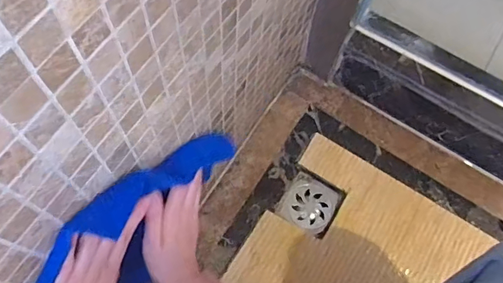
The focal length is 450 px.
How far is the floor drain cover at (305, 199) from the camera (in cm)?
79.9
